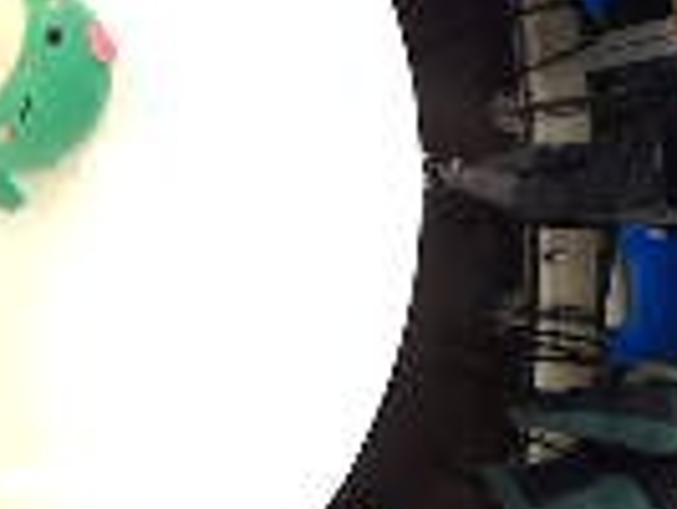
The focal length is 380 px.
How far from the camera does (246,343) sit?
1.126 feet

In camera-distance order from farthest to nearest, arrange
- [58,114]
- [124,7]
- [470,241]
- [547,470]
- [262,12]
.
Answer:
[470,241] > [547,470] > [262,12] > [124,7] > [58,114]

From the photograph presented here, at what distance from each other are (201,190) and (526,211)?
49.18 inches

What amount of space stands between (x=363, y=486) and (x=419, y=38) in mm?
1951

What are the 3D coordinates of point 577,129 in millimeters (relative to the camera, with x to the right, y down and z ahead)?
(1566, -768, 2074)

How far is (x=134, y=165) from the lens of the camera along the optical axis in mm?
274

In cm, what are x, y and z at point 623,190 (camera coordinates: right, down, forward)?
(86.3, -15.9, 94.3)

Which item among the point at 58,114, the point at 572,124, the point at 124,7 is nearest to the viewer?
the point at 58,114

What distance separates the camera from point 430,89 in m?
1.59

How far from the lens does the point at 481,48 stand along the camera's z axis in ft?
5.99

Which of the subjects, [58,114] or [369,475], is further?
[369,475]

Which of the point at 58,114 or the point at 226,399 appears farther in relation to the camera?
the point at 226,399

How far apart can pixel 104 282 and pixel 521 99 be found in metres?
2.47

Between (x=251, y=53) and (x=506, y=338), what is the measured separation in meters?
2.06

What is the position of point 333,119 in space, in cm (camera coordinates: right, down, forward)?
(-0.7, -13.8, 37.4)

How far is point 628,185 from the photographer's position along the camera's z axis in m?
0.93

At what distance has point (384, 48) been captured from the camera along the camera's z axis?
406 mm

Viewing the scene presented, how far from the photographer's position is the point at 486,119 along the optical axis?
1.87 metres

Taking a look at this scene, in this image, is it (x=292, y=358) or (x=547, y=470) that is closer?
(x=292, y=358)

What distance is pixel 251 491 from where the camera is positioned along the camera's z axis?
35.3 cm

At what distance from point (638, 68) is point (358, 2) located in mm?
2554

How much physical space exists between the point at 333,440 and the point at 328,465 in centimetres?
3.1

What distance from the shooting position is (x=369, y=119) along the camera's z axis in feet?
1.32
